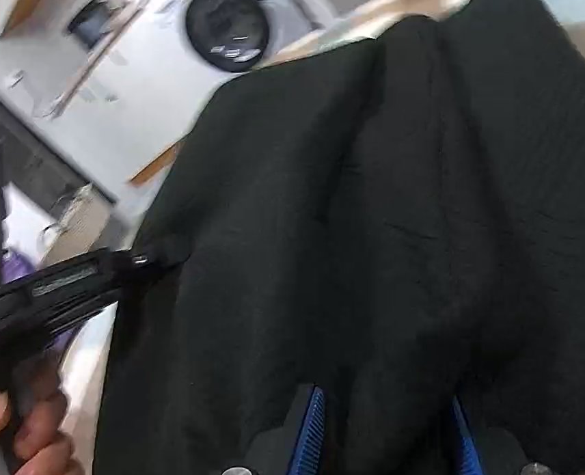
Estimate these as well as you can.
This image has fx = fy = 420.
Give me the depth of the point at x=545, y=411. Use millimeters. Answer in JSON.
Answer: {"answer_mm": 94}
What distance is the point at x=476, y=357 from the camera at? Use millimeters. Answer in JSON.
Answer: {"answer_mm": 112}
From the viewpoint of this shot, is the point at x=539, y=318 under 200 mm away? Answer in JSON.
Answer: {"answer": true}
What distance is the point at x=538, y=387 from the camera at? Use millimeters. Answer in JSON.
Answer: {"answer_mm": 99}
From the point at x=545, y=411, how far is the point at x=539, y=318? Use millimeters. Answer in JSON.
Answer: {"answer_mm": 29}
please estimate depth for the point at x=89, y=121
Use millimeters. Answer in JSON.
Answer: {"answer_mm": 2671}
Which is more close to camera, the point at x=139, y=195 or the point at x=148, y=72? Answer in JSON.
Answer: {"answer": "point at x=148, y=72"}
